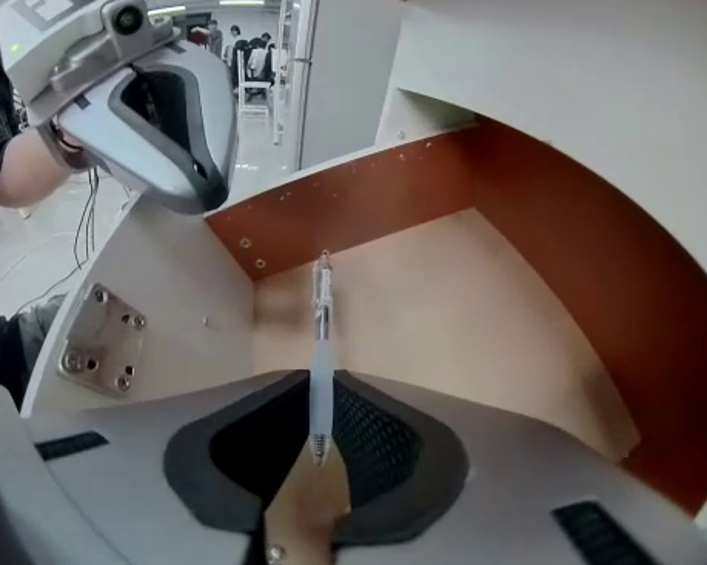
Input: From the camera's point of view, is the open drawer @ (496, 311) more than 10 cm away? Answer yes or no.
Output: Yes.
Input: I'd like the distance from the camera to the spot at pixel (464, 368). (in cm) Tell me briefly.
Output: Somewhere near 16.9 cm.
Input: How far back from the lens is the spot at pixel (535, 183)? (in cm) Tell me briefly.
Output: Its depth is about 15.7 cm.
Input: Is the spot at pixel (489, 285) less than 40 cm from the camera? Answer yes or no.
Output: Yes.
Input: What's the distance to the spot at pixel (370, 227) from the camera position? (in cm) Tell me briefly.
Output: Approximately 24.5 cm.
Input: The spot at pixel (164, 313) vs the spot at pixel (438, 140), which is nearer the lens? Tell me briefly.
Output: The spot at pixel (164, 313).
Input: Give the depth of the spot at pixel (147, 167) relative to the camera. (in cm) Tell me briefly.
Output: Close to 6.5 cm.
